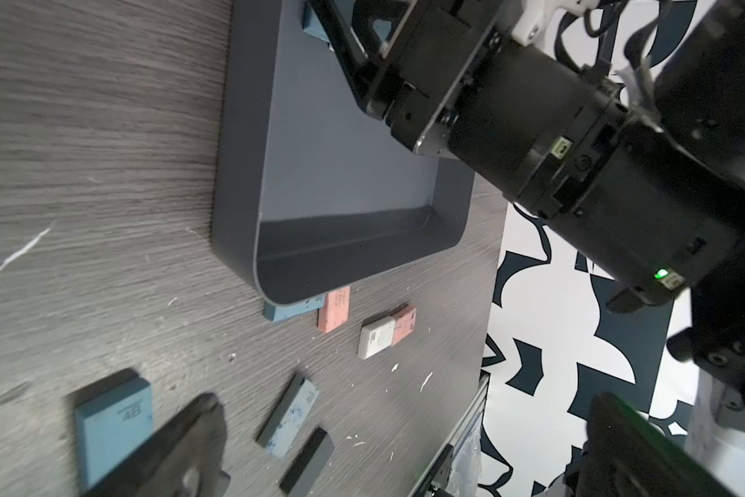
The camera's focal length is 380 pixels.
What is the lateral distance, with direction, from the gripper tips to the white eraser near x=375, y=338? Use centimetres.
2.0 left
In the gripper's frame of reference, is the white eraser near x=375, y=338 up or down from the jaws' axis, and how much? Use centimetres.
16.6 down
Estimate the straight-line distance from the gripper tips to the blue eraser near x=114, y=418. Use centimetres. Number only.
13.5
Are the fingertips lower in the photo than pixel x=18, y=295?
yes
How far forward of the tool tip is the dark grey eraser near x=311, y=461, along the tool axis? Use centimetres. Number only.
11.0
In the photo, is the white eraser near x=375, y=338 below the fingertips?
no
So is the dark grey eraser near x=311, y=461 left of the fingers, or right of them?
left
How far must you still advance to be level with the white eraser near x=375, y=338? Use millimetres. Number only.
188
